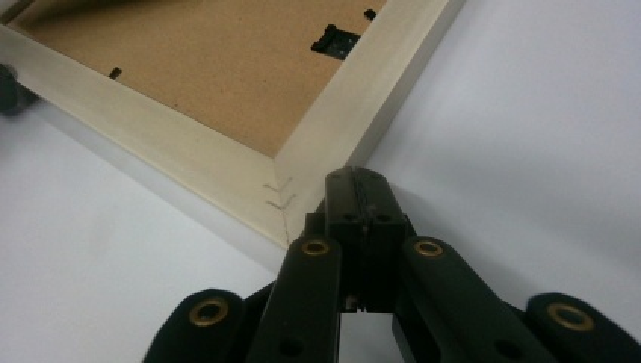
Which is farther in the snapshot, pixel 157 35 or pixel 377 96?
pixel 157 35

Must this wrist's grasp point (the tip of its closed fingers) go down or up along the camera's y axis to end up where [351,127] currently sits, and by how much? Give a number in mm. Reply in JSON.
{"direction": "up", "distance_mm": 22}

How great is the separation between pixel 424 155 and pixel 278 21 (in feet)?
0.292

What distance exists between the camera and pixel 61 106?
148 mm

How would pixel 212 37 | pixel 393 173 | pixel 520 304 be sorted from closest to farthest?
1. pixel 520 304
2. pixel 393 173
3. pixel 212 37

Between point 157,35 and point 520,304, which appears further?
point 157,35

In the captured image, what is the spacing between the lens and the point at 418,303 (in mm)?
62

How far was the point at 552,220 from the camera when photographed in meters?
0.104

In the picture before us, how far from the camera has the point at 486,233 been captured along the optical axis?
106mm

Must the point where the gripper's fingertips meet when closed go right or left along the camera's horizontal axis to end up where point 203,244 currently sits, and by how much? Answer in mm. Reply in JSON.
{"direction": "left", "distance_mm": 53}

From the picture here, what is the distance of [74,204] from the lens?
14.3cm

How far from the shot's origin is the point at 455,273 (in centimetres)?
6.2

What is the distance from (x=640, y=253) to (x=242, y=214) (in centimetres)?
11.6

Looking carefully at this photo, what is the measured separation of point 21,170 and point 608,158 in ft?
0.808

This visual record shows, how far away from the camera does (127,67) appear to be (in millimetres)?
161

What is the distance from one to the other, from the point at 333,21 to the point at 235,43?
4.5cm

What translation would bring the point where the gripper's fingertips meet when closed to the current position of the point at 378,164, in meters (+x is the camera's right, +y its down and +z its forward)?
(0.013, -0.013, 0.012)

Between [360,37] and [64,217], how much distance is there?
148mm

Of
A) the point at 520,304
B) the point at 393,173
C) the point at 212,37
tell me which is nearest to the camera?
the point at 520,304

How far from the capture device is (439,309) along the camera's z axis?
0.055 metres

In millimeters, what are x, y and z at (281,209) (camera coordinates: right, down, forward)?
(-10, 8, 90)

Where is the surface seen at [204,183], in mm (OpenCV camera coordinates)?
(-40, 1, 114)

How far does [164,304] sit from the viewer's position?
11.6cm

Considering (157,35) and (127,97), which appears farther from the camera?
(157,35)

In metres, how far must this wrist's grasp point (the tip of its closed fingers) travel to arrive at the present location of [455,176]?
0.040

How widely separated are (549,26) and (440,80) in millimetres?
52

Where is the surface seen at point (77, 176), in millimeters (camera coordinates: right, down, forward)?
(-112, -2, 150)
